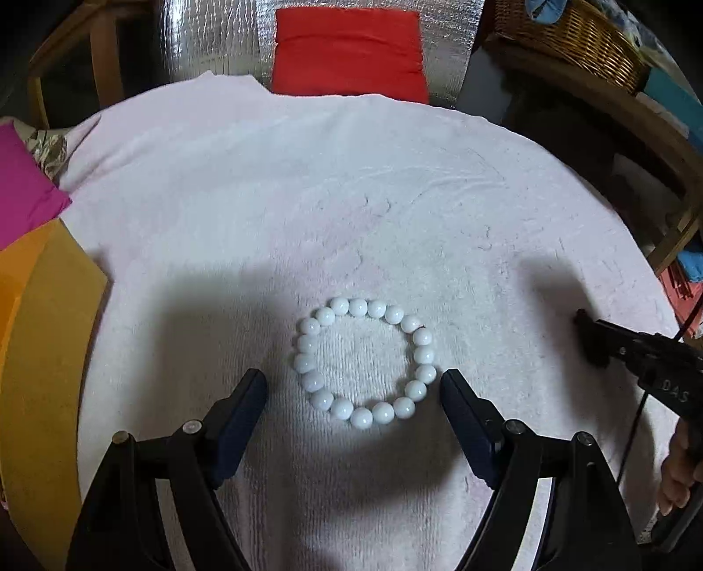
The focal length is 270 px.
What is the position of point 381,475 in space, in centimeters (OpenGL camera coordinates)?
(1.3, -7.2, -9.5)

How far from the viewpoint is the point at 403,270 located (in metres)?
0.15

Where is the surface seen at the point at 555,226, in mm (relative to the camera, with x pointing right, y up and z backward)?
(214, 79, -215)

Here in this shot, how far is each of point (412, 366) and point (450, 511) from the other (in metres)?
0.07

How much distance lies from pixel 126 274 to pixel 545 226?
1.192ft

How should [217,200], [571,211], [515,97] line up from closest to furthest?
1. [217,200]
2. [571,211]
3. [515,97]

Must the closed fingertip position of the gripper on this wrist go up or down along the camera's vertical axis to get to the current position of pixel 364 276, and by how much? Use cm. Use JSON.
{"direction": "up", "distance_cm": 4.9}

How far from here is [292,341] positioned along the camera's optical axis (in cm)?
12.7

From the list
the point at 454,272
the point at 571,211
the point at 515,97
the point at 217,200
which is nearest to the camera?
the point at 454,272

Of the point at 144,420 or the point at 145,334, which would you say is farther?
the point at 145,334

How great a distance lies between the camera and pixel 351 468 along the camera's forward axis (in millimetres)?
96

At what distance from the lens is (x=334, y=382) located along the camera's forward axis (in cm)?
11.7

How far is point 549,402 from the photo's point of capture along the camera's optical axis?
0.11 m

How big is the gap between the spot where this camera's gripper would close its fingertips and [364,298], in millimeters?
39

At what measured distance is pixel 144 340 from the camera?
0.394ft

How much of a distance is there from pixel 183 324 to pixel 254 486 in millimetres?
92

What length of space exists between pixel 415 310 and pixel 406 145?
0.734 feet

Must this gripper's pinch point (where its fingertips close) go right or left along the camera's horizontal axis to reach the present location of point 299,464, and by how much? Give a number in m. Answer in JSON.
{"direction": "left", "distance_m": 0.021}

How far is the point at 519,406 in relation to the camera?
0.11m

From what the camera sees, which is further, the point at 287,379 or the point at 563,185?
the point at 563,185

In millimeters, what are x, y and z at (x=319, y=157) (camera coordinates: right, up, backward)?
(-29, 136, -229)

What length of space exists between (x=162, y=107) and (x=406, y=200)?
468 mm

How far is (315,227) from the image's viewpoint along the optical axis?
0.17 meters

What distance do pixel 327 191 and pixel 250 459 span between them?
0.18 metres

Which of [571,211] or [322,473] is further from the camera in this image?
[571,211]

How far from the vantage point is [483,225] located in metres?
0.19

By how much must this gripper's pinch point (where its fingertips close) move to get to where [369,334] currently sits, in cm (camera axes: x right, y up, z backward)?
(0.9, 1.9, -0.1)
